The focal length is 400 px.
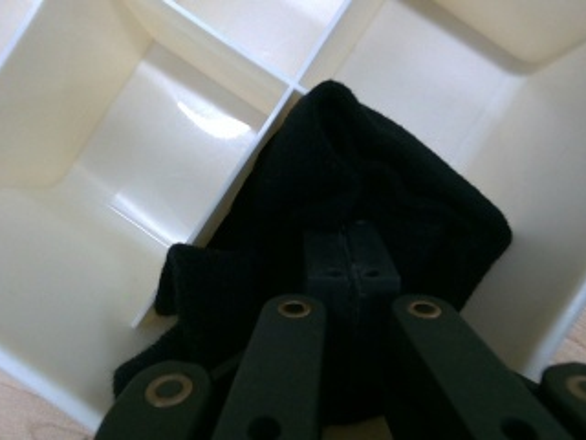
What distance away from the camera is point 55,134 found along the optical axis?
117 mm

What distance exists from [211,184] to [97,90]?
4.4 centimetres

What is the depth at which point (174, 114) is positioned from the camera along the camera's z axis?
0.440 ft

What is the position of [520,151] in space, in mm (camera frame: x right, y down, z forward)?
(65, -19, 111)

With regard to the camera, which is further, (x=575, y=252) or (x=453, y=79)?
(x=453, y=79)

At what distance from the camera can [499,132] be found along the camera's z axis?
0.129 metres

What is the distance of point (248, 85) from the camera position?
4.33 inches

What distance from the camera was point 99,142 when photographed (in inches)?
5.29

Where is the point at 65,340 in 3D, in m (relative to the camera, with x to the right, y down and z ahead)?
(-0.040, 0.021, 0.071)

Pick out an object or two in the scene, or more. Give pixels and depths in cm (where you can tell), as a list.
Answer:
- black cloth (389, 211)
- box (22, 129): 10.4 cm

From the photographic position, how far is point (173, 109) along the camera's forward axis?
0.134 m

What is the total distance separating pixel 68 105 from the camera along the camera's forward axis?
0.376ft

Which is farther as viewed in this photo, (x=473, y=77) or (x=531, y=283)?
(x=473, y=77)

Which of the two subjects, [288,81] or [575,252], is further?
[288,81]

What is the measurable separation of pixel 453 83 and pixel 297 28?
5.5 centimetres

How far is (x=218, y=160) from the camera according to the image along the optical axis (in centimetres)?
13.4

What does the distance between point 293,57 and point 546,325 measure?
4.27 inches

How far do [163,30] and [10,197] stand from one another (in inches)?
2.47
